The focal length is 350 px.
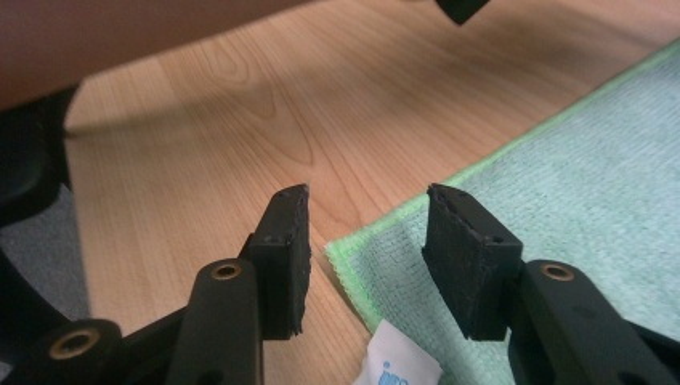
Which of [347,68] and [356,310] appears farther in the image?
[347,68]

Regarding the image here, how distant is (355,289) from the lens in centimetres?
11.9

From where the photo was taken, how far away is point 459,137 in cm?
15.3

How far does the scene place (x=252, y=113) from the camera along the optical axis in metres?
0.181

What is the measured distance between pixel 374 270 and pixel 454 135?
0.073 metres

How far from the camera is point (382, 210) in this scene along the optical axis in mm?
136

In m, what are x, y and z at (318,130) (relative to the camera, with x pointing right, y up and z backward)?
(-0.010, 0.029, -0.167)

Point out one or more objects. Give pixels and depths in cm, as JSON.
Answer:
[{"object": "white sewn-in label", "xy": [398, 363], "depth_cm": 8.5}, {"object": "green microfibre cloth", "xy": [594, 185], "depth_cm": 13.1}]

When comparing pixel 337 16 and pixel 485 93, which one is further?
pixel 337 16

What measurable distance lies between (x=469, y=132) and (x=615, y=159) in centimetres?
5.6

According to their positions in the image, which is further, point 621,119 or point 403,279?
point 621,119

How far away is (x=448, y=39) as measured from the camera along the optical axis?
19.7 centimetres

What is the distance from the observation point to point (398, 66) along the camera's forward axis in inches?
7.41

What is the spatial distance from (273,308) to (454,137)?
11.4cm

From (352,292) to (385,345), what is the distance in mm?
32

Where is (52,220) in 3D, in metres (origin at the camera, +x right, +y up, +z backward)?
(-0.847, -0.084, -1.020)

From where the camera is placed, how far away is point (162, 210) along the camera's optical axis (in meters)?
0.150

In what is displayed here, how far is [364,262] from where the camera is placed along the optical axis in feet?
0.409
